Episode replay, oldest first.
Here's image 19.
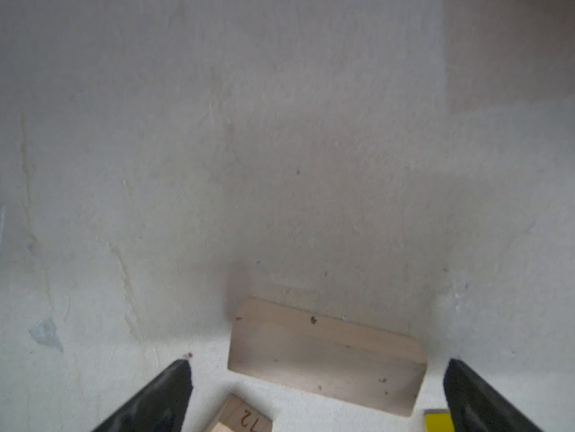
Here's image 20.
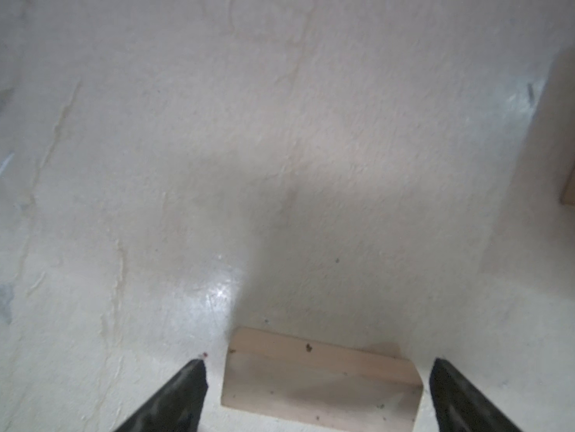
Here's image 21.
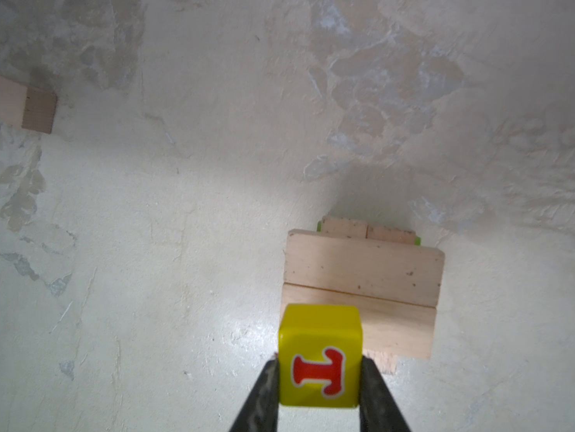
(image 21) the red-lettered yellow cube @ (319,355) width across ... 0.028 m
